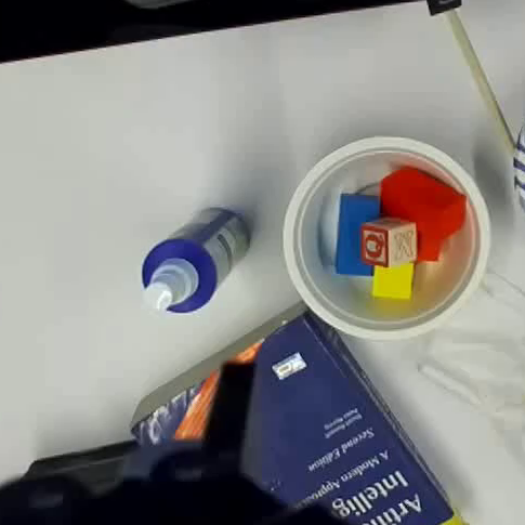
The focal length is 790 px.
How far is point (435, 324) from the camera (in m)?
0.615
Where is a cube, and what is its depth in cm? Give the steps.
Location: (388, 233)
Edge pixels: (361, 242), (416, 242)
Size in the image = 416 − 361 = 55 px
True size ≈ 4.2 cm
Depth = focal length × true size / size in the image = 790 × 4.2 / 55 = 60.3 cm
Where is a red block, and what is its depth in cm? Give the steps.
Location: (422, 200)
Edge pixels: (381, 185), (451, 235)
Size in the image = √((451 − 381)² + (235 − 185)²) = 86 px
True size ≈ 6.5 cm
Depth = focal length × true size / size in the image = 790 × 6.5 / 86 = 59.7 cm
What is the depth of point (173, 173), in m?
0.650
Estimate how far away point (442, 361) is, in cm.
67.7
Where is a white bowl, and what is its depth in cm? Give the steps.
Location: (350, 171)
Edge pixels: (313, 310), (458, 165)
Size in the image = √((458 − 313)² + (310 − 165)²) = 205 px
True size ≈ 15.5 cm
Depth = focal length × true size / size in the image = 790 × 15.5 / 205 = 59.7 cm
